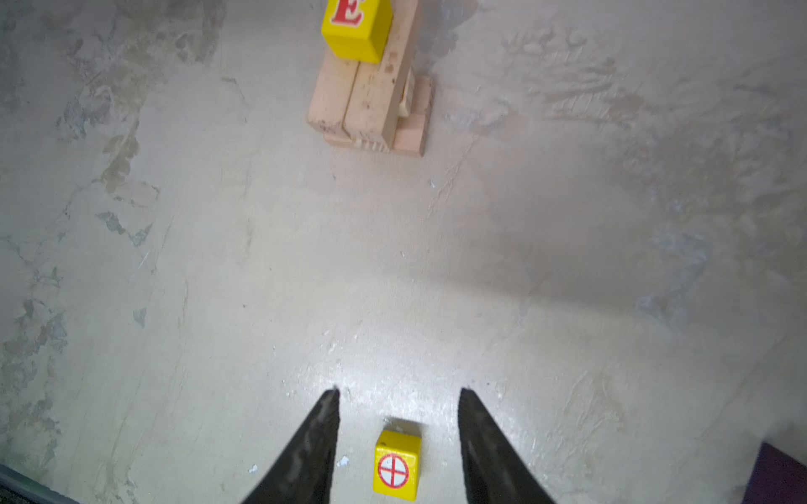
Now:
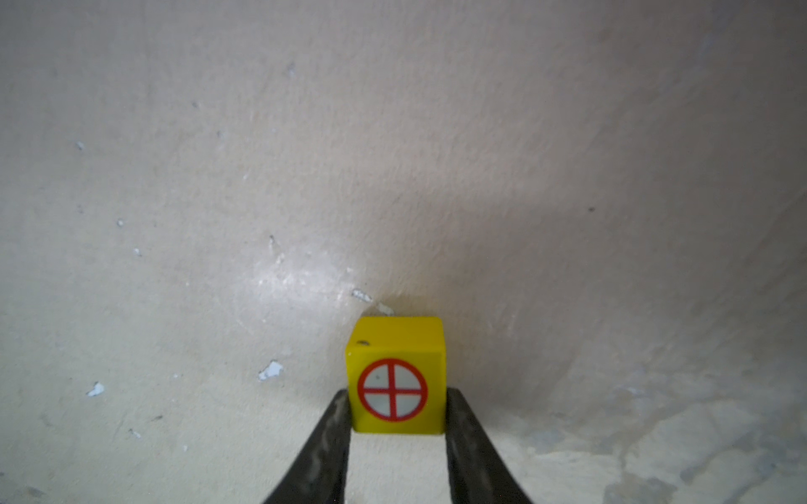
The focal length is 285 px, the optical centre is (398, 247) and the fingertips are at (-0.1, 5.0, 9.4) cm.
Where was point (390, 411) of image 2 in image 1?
[391, 482]
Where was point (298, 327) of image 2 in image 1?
[357, 437]
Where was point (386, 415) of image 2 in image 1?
[389, 483]
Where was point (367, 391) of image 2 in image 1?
[382, 469]
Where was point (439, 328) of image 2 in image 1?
[420, 440]
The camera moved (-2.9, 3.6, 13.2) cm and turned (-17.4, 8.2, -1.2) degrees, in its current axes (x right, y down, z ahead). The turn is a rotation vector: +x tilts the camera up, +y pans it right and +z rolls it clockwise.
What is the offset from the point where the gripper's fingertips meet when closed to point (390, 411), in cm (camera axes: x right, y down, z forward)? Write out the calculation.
Match in image 1: (391, 482)
Lens distortion: small, but non-square pixels can throw off triangulation
Estimated depth ≈ 8.7 cm
Right of the camera ≈ -0.3 cm
Down from the camera ≈ 4.7 cm
From the fingertips = (right, down, depth) − fingertips = (-0.3, 4.7, 8.7) − (-0.1, 5.0, 9.4) = (-0.2, -0.3, -0.7) cm
Between the fingers? yes
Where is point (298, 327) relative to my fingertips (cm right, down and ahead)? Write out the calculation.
Match in image 1: (357, 437)
Lens distortion: small, but non-square pixels can throw off triangulation
Estimated depth ≈ 10.5 cm
Right of the camera = (x − centre x) × depth ÷ focal length = (298 − 398) × 10.5 ÷ 285 = -3.7 cm
Down from the camera = (y − centre y) × depth ÷ focal length = (327 − 247) × 10.5 ÷ 285 = 2.9 cm
From the fingertips = (right, down, depth) − fingertips = (-3.7, 2.9, 10.5) − (-0.1, 5.0, 9.4) = (-3.6, -2.1, 1.1) cm
Between the fingers? no
